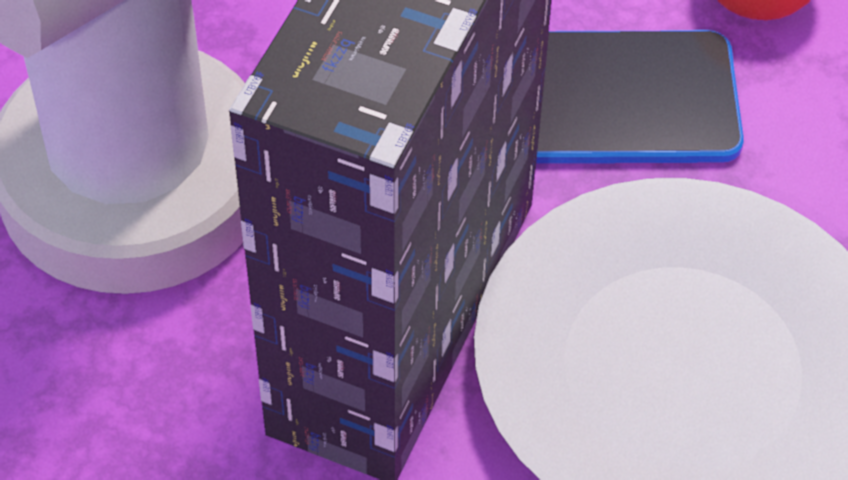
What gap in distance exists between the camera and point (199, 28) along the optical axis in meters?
0.95

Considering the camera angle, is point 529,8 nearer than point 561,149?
Yes

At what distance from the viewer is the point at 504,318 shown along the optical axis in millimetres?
836

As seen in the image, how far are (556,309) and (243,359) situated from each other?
0.14 metres

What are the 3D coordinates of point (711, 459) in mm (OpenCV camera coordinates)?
(120, 91, 810)

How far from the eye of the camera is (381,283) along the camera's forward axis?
2.248 feet

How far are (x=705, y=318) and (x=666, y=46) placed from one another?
0.15m

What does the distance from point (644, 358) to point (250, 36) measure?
0.26 metres

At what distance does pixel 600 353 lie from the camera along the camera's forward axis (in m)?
0.84

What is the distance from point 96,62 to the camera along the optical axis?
0.77m

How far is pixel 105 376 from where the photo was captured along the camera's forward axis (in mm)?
834

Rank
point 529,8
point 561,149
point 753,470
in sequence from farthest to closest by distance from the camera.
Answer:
point 561,149, point 753,470, point 529,8

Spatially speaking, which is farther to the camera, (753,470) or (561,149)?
(561,149)

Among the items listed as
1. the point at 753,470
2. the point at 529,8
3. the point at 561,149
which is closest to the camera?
the point at 529,8

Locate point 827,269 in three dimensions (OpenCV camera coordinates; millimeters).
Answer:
(177, 13, 852)

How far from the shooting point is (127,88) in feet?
2.57

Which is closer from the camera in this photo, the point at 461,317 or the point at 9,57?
the point at 461,317

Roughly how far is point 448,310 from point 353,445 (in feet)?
0.22

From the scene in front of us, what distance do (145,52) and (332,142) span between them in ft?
0.55

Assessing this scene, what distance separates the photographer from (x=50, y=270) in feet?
2.81

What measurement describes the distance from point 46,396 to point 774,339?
314mm

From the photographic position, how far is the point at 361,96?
2.108ft

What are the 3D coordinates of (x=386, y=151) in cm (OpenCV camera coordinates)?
(-1.2, -2.9, 63.0)
